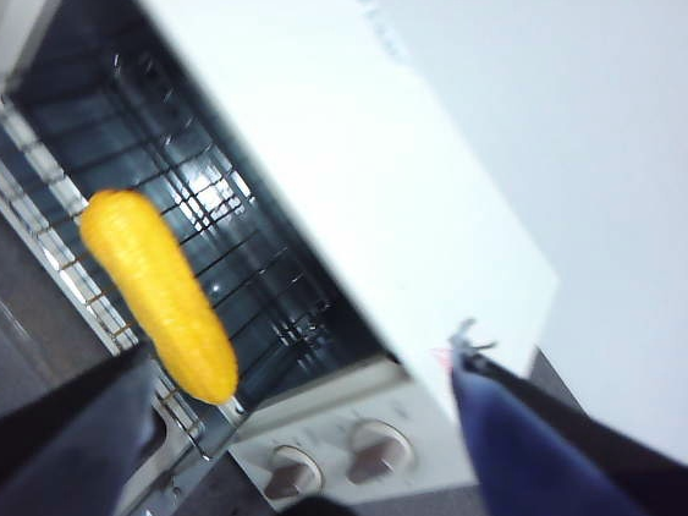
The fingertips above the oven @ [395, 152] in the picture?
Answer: No.
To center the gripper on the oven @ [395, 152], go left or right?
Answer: Right, that's it.
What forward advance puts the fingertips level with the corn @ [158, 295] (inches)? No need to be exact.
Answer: Close to 6 in.
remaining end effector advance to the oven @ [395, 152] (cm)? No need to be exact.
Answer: Approximately 22 cm.
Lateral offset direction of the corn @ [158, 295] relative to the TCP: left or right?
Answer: Should be left.
